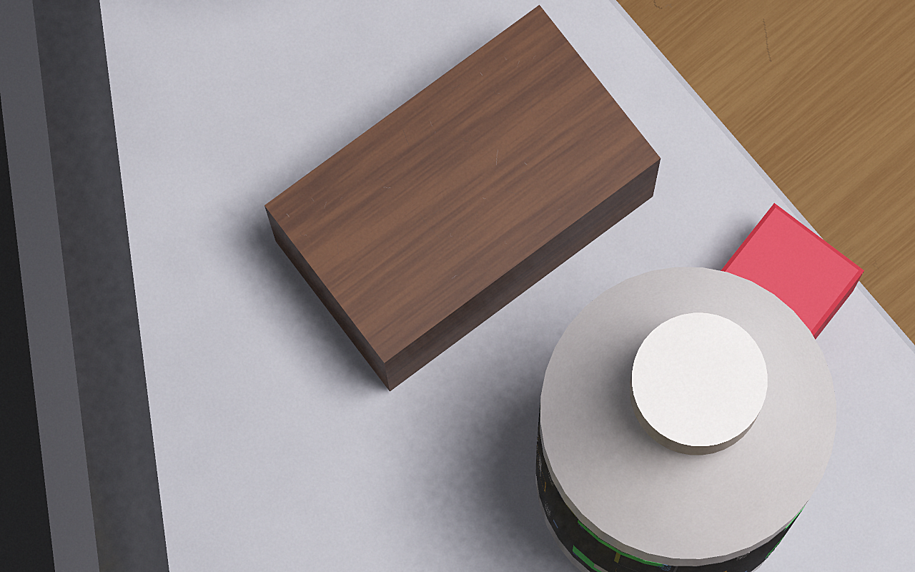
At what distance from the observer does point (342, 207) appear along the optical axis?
82.0 centimetres

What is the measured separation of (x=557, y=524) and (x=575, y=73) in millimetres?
116

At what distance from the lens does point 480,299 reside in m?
0.826

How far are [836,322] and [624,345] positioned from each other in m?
0.136

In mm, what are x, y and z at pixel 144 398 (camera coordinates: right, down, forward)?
(-82, 30, 843)

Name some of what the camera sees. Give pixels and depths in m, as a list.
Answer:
- bottle (681, 425): 0.707 m

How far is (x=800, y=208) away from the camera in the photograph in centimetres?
167.0

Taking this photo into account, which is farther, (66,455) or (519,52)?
(519,52)

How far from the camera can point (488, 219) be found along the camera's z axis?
819mm

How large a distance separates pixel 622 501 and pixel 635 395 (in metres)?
0.039

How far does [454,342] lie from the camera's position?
0.854 metres

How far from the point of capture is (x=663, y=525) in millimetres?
738

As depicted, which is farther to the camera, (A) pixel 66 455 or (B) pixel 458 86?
(B) pixel 458 86

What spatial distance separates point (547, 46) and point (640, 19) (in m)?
0.870

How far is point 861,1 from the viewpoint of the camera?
169.2cm

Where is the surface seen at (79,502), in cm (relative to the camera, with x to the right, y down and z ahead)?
(-8.0, 4.6, 67.7)

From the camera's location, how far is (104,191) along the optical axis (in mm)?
811

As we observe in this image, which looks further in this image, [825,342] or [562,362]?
[825,342]
